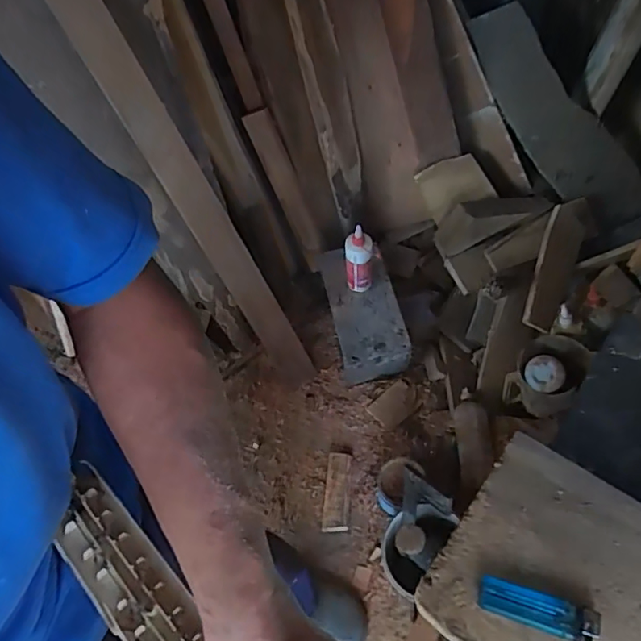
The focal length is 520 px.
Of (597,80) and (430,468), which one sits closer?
(430,468)

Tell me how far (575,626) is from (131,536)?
0.31 meters

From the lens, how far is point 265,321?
4.762 feet

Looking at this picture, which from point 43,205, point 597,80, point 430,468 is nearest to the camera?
point 43,205

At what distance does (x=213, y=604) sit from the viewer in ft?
0.92

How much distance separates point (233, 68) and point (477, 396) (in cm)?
120.8

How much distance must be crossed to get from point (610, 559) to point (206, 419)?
0.32 meters

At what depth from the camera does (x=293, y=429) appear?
4.818 ft

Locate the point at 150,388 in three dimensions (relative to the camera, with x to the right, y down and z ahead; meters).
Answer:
(-0.101, 0.040, 0.313)

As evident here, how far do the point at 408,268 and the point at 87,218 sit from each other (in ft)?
4.88

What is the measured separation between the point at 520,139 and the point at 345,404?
953 millimetres

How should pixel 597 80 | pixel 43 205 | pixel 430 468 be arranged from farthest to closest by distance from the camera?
pixel 597 80
pixel 430 468
pixel 43 205

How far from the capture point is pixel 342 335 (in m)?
1.43

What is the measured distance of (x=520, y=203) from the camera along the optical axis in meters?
1.53

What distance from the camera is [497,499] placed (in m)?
0.42

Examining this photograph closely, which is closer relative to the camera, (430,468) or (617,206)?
(430,468)

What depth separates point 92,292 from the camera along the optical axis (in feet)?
1.03

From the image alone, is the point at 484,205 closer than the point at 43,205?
No

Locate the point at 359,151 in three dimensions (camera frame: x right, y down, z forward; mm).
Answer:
(132, -573, 1732)

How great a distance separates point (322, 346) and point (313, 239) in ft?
1.28

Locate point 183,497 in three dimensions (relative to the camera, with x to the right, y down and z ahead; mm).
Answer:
(-80, 103, 305)

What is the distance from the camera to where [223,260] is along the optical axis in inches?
53.32

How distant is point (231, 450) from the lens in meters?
0.32
